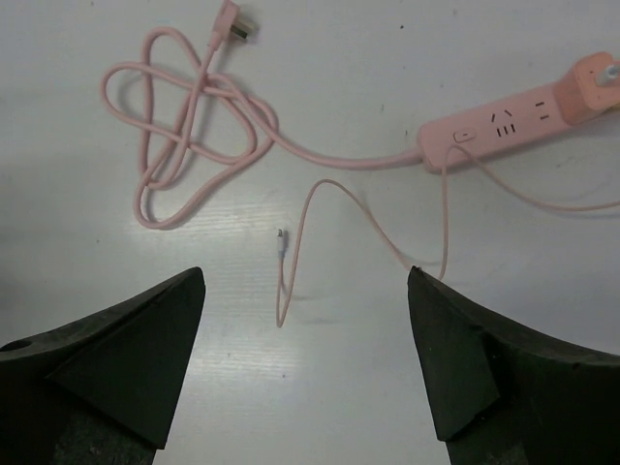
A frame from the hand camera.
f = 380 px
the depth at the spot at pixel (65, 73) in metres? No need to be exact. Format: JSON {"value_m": 0.43}
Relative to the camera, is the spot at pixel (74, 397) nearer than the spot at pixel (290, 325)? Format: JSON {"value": true}
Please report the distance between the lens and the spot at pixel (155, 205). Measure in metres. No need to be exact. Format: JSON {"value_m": 0.40}
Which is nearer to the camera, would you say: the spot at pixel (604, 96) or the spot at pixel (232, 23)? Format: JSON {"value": "spot at pixel (604, 96)"}
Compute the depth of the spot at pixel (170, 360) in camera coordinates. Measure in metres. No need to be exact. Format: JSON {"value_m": 0.12}
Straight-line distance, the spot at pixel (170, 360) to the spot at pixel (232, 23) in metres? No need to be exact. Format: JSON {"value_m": 0.37}
